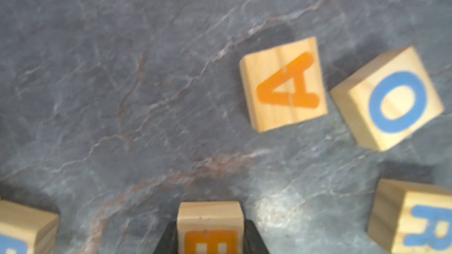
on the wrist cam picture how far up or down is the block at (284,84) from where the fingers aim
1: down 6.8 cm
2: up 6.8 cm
2
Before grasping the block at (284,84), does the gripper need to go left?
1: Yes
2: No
2
